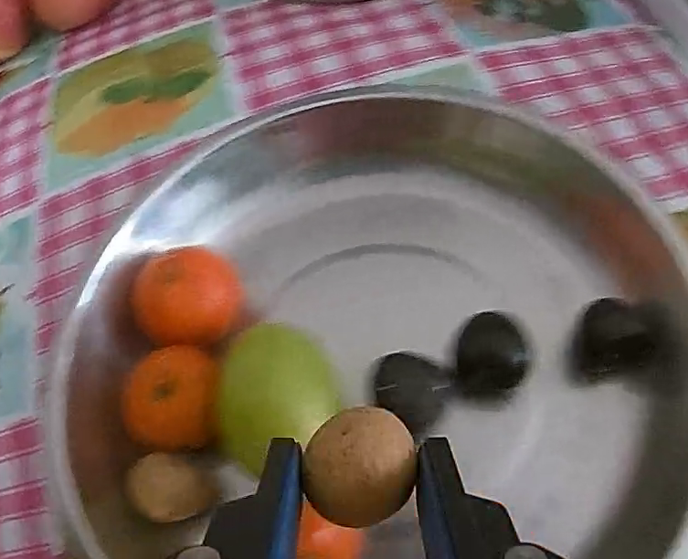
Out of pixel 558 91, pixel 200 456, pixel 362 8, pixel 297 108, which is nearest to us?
pixel 200 456

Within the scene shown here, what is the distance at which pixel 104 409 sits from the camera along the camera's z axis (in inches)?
7.47

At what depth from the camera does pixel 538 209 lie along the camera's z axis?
22.0cm

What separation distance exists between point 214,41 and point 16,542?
298 mm

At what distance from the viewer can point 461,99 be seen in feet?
0.739

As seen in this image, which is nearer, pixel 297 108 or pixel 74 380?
pixel 74 380

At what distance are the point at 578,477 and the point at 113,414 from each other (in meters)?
0.168

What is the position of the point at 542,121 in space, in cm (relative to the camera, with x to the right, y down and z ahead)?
(8.0, -6.5, 21.3)

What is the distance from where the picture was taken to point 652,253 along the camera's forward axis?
0.183 m

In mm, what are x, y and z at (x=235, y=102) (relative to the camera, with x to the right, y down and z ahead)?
(-58, -96, 289)

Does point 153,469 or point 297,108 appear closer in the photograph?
point 153,469

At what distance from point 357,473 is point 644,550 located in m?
0.100

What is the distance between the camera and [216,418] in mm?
174

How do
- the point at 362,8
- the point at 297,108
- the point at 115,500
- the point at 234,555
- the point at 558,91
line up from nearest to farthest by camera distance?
the point at 234,555 → the point at 115,500 → the point at 297,108 → the point at 558,91 → the point at 362,8

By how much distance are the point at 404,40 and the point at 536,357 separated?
199 mm

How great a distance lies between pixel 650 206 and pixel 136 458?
21.0 cm

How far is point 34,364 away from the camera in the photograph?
224 mm

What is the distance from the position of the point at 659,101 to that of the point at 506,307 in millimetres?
159

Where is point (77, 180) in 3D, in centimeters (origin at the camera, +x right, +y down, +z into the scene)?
(-14.6, -5.6, 27.9)

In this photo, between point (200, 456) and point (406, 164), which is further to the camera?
point (406, 164)

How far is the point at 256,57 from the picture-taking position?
0.308 metres

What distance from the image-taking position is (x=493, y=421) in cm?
18.7

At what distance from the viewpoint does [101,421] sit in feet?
0.612
